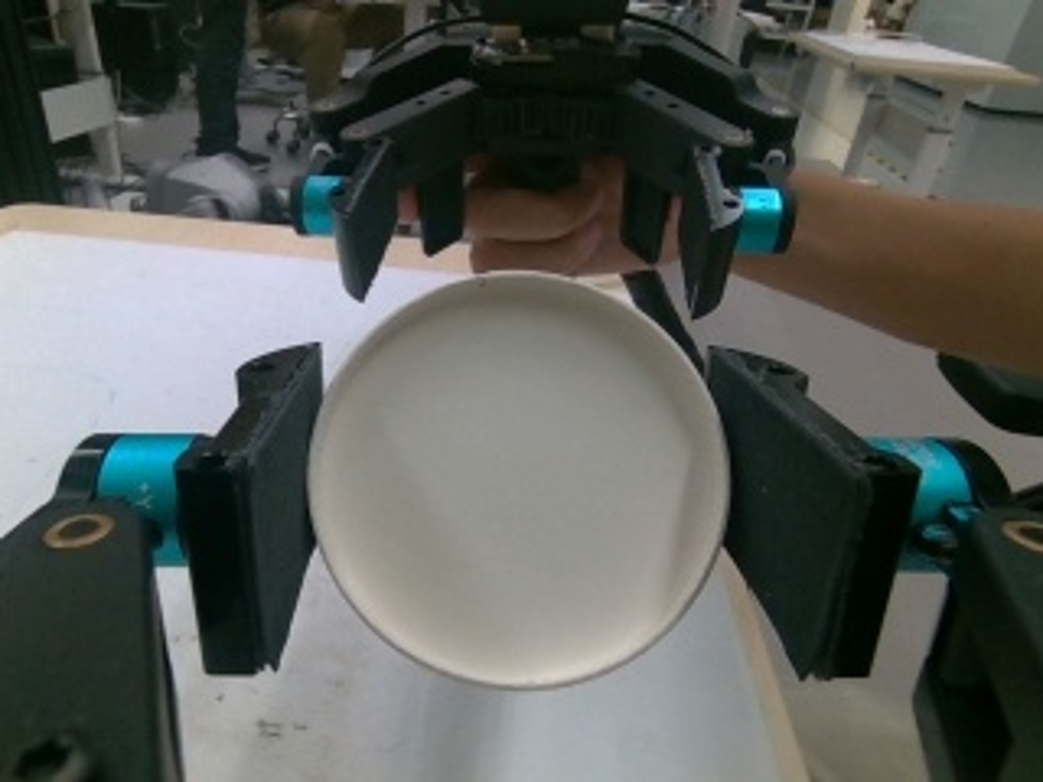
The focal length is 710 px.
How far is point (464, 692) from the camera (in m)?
0.240
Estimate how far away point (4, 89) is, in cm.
115.4
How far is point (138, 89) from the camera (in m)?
3.243
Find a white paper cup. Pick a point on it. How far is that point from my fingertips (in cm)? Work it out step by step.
Where the fingertips would meet: pixel (510, 438), depth ≈ 11.4 cm
White paper cup: pixel (519, 454), depth ≈ 8.5 cm
Ahead = object depth - fingertip depth = 8.5 - 11.4 = -2.9 cm
Right of the fingertips ≈ -0.1 cm
Down from the fingertips ≈ 0.0 cm
Straight-line distance = √(ahead² + right² + down²) = √((-2.9)² + (-0.1)² + 0.0²) = 2.9 cm
